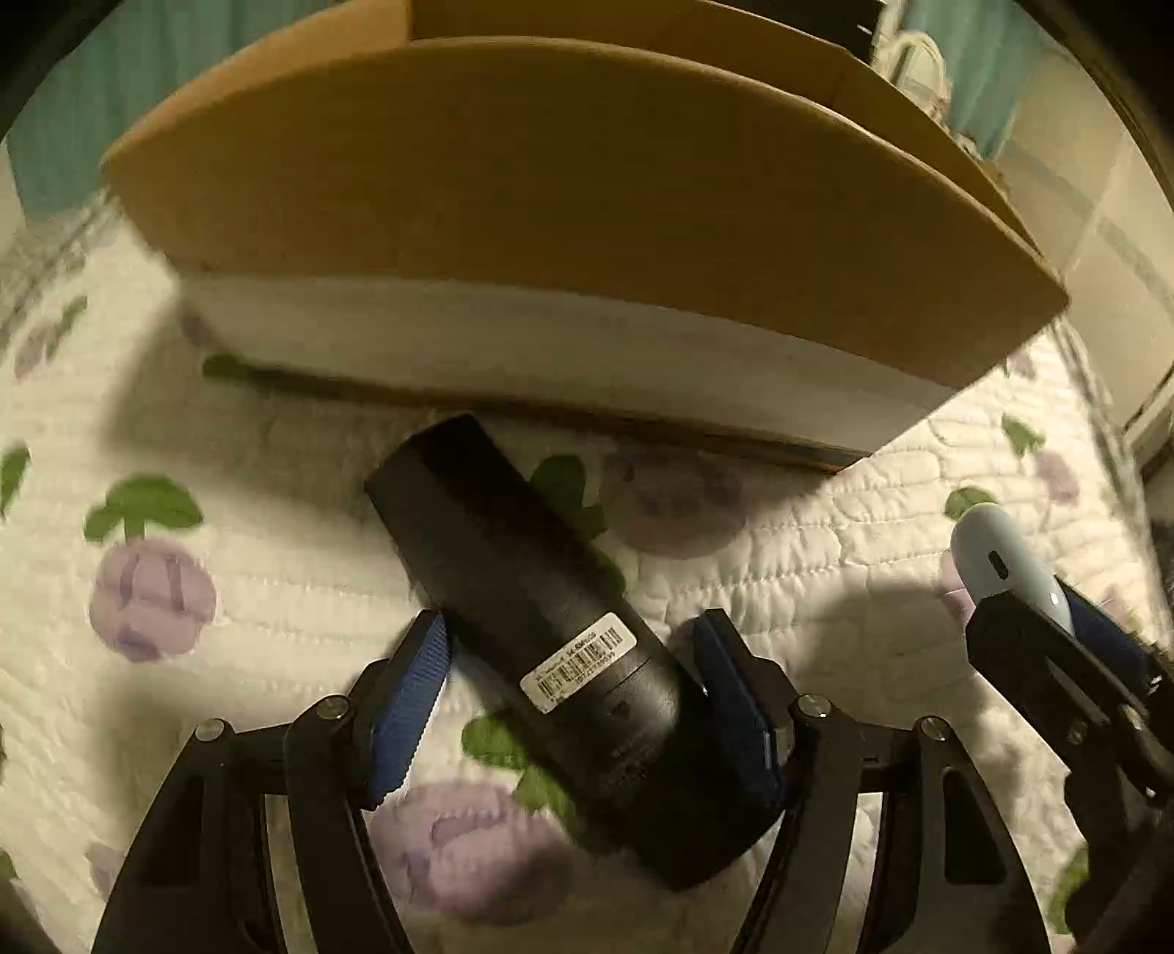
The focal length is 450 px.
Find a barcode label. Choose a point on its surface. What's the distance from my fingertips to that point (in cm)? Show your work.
Where the fingertips would meet: pixel (570, 619), depth ≈ 13.1 cm
Barcode label: pixel (601, 643), depth ≈ 9.5 cm
Forward = object depth - fingertip depth = 9.5 - 13.1 = -3.6 cm
Right of the fingertips ≈ 0.7 cm
Down from the fingertips ≈ -0.4 cm
Straight-line distance = √(forward² + right² + down²) = √((-3.6)² + 0.7² + (-0.4)²) = 3.7 cm
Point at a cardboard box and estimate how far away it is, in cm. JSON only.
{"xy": [682, 216], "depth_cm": 5.5}
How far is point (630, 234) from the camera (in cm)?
6.0
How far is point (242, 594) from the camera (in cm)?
9.4
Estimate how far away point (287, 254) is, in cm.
6.5
